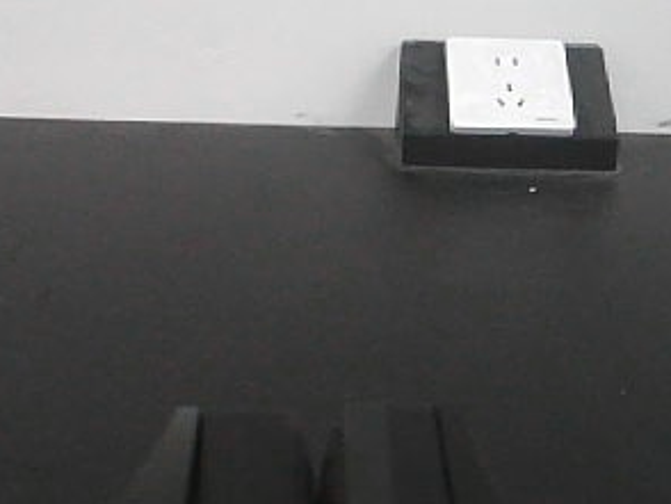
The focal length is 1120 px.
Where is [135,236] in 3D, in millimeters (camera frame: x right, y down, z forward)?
(-112, -9, 633)

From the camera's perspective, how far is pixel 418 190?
714mm

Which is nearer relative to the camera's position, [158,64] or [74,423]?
[74,423]

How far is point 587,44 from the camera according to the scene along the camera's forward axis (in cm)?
80.8

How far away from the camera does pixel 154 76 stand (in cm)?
81.5

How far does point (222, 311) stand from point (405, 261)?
115mm

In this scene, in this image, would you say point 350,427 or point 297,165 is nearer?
point 350,427

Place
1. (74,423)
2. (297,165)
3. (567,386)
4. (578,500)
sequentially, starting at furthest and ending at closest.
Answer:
(297,165), (567,386), (74,423), (578,500)

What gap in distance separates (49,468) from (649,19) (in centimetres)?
55.7

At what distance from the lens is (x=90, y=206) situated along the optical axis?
0.670m

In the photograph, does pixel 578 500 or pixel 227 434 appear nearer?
pixel 227 434

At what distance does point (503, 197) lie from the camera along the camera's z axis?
0.710m

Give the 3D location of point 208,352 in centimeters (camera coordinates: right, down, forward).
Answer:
(-5.8, 4.6, 51.5)

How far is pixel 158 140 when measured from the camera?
78.8cm

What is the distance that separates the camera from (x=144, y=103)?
824 mm

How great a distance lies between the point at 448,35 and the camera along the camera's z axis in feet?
2.640

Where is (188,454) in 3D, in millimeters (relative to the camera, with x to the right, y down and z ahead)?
(-14, 19, 108)

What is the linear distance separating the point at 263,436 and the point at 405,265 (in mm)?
499

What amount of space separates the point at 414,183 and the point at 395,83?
4.85 inches

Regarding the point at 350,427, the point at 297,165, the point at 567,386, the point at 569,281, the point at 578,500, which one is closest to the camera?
the point at 350,427

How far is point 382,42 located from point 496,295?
11.40 inches

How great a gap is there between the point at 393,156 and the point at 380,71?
0.257 feet

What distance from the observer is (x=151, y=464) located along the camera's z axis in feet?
0.354
